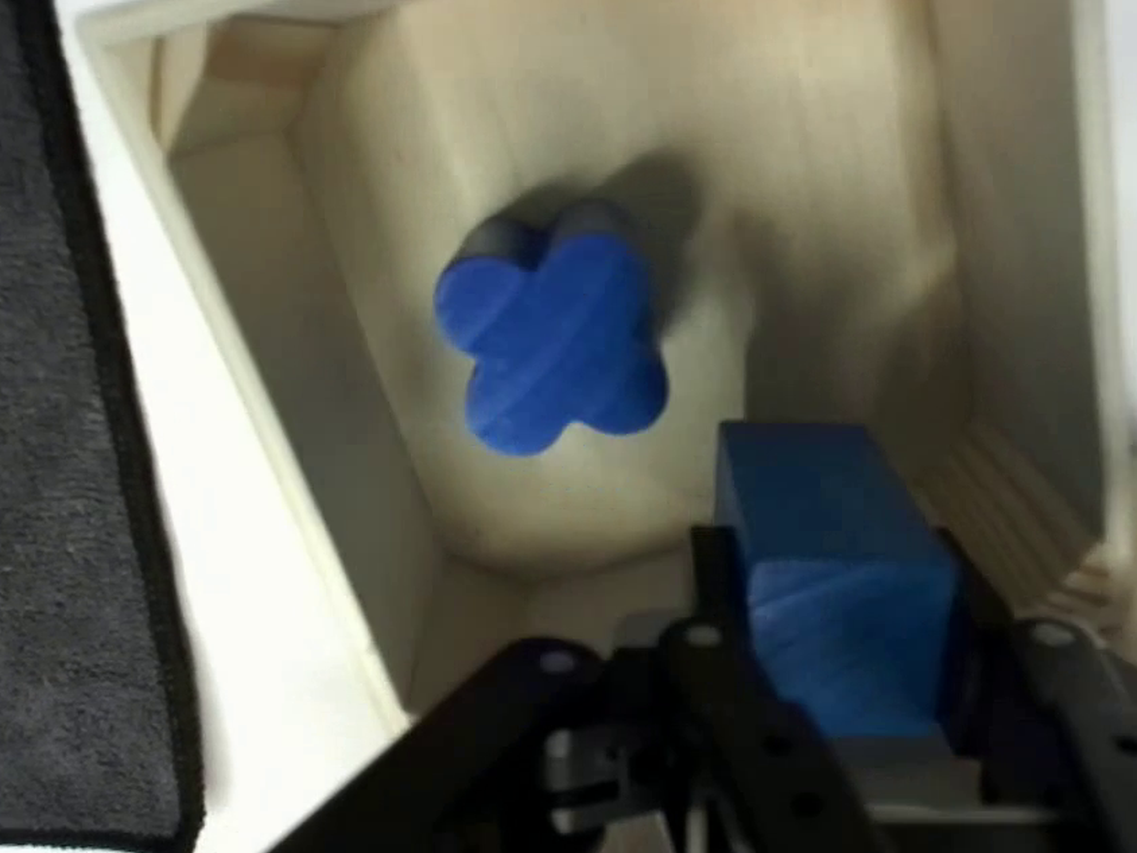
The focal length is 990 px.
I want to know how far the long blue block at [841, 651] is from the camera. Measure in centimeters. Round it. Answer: 15
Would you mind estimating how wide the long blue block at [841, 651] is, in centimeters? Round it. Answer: 3
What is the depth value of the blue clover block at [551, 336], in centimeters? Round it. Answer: 16
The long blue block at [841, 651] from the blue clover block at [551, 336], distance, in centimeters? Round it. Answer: 7
